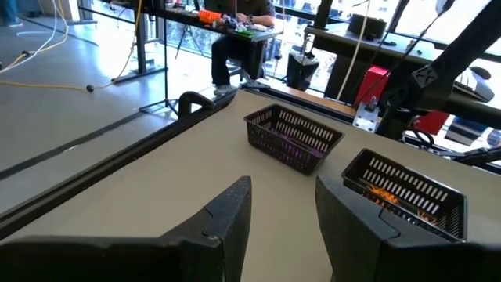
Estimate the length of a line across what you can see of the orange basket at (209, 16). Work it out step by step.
Actual size: about 16.4 cm
Edge pixels: (199, 16), (221, 16)
Apparent size = 221 - 199 = 22 px
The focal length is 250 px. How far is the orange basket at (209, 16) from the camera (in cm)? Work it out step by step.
Distance from the camera = focal length * actual size / apparent size = 250 * 16.4 / 22 = 186.4 cm
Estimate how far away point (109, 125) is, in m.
1.98
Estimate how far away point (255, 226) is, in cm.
32.3
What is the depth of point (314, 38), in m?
0.97
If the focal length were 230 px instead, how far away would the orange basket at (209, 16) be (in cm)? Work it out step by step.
Distance from the camera = focal length * actual size / apparent size = 230 * 16.4 / 22 = 171.5 cm
